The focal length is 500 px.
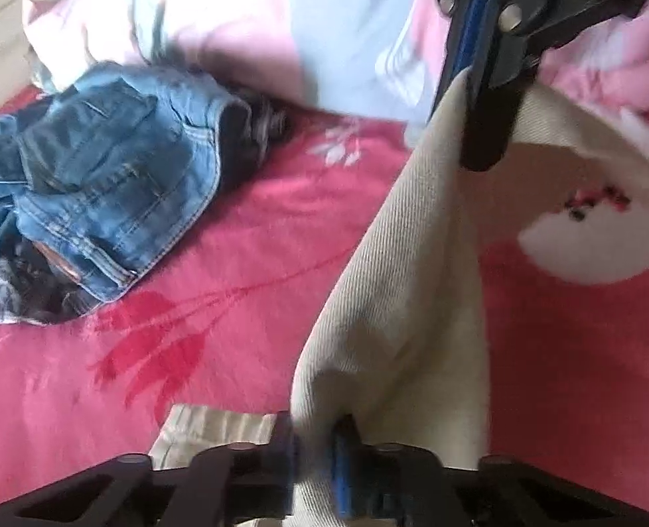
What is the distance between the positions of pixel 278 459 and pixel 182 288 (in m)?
0.280

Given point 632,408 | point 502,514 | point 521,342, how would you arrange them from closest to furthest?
point 502,514, point 632,408, point 521,342

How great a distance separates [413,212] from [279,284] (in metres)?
0.203

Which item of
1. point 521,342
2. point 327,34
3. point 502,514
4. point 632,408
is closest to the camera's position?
point 502,514

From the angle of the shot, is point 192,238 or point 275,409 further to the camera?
point 192,238

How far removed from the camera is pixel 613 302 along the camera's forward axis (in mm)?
241

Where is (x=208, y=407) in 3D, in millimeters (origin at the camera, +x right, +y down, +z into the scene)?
(-68, 83, 275)

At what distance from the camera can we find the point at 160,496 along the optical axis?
7.9 centimetres

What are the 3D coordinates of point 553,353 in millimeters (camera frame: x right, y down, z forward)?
(120, 45, 236)

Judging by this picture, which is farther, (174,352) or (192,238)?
(192,238)

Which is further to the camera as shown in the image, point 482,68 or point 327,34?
point 327,34

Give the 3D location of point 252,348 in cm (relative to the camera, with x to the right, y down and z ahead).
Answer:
(-4.5, 5.3, 30.6)

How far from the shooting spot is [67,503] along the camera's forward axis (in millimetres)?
70

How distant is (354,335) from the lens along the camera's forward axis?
141mm

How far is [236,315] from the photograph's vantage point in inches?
12.93

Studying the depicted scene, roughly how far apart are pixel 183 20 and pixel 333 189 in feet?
0.875

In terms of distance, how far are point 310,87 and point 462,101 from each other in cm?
31.1

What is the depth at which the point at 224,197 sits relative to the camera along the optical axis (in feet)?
1.377

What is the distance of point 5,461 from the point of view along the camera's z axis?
1.021 feet

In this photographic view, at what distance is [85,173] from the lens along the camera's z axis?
38.4 cm

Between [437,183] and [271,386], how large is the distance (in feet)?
0.598

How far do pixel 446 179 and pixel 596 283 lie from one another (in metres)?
0.167

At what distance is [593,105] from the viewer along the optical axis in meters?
0.349
